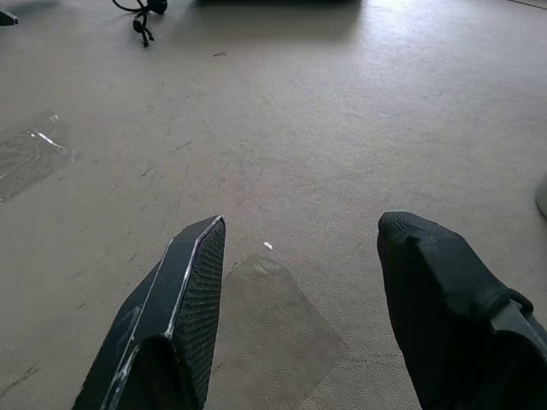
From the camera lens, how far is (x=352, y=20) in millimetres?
276

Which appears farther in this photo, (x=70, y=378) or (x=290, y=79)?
(x=290, y=79)

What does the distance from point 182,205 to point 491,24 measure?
27.5 centimetres

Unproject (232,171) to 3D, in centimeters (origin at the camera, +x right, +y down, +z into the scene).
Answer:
(-2.0, -1.7, 16.9)

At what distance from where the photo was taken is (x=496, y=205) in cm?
14.7

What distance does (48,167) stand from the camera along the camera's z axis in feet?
0.575

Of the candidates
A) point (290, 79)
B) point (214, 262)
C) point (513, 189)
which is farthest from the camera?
point (290, 79)

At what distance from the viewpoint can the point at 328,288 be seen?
0.416ft

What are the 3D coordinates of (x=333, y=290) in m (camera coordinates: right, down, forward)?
(0.023, 0.032, 0.126)

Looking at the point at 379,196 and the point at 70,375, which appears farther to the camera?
the point at 379,196

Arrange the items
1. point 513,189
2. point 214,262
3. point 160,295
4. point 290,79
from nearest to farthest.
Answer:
point 160,295 → point 214,262 → point 513,189 → point 290,79

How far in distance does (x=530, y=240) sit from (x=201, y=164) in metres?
0.149

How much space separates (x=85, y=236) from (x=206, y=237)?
8.9 centimetres

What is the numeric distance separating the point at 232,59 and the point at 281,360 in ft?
0.669

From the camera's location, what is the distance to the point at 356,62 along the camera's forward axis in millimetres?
230

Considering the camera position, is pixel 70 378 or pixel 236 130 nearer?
pixel 70 378

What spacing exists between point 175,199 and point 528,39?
27.1cm

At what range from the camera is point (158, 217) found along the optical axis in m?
0.152

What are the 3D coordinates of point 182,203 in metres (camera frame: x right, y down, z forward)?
(-0.041, 0.000, 0.156)

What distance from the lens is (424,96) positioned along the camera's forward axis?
0.202 m

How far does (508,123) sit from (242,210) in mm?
153

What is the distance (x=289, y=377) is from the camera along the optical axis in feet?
0.355

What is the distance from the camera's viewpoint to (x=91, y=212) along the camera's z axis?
155 millimetres
